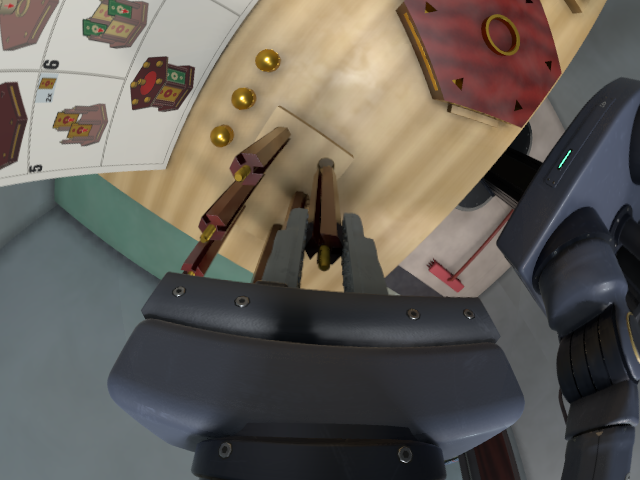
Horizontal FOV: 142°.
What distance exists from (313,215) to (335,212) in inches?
0.53

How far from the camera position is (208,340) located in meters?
0.056

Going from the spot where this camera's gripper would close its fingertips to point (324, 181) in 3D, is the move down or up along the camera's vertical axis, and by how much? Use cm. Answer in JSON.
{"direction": "up", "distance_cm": 3.7}

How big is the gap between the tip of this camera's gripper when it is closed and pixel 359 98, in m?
0.174

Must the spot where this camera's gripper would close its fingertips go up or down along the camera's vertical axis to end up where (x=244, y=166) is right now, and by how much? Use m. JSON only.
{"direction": "up", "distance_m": 0.032}

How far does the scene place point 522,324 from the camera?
1.066 metres

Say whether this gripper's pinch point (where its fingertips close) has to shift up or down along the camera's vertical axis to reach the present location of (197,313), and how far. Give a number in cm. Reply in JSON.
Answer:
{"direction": "down", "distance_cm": 3.0}

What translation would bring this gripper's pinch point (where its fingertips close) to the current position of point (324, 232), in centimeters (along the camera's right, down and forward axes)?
(0.0, 0.6, -2.9)

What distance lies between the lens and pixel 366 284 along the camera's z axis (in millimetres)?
101

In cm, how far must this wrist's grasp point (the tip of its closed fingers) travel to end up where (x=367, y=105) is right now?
17.3

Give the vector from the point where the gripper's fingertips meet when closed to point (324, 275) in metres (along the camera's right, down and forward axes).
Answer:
(0.004, 0.062, 0.215)

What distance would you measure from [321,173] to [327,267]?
0.474 feet

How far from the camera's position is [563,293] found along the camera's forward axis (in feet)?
0.726

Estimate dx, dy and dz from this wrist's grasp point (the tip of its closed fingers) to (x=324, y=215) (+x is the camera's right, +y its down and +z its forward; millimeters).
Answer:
(0, -5, -12)

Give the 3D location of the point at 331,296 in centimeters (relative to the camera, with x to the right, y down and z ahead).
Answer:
(0.3, 1.7, 7.6)

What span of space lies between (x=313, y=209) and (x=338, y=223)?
0.076 ft

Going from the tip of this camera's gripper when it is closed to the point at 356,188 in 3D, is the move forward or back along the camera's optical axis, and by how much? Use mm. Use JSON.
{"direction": "forward", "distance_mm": 144}

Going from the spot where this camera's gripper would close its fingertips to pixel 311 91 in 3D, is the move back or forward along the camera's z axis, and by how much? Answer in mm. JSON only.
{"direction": "forward", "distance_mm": 85}

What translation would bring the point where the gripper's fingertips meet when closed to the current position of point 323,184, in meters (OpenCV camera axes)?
(0.000, -0.033, 0.034)

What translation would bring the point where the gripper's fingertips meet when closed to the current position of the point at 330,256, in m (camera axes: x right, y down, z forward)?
(0.003, 0.019, -0.023)
